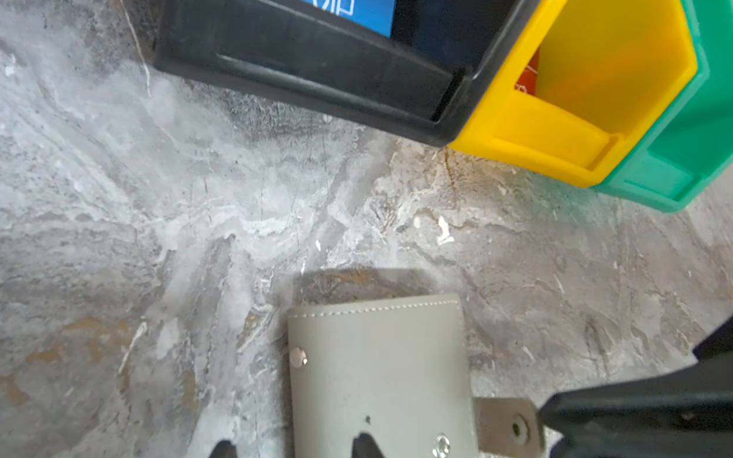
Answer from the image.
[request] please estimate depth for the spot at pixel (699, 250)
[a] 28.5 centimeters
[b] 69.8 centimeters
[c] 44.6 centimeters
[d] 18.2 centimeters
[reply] c
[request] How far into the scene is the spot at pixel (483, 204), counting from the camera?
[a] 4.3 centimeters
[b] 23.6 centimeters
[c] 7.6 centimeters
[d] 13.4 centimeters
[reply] b
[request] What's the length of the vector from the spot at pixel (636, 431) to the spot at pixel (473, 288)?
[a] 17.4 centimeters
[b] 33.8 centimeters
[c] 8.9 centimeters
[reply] c
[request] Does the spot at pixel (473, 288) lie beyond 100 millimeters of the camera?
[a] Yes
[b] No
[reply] a
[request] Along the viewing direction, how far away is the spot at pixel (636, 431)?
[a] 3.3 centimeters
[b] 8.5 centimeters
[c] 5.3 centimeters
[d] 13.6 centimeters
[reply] d
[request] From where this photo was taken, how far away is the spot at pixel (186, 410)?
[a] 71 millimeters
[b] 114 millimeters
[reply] b
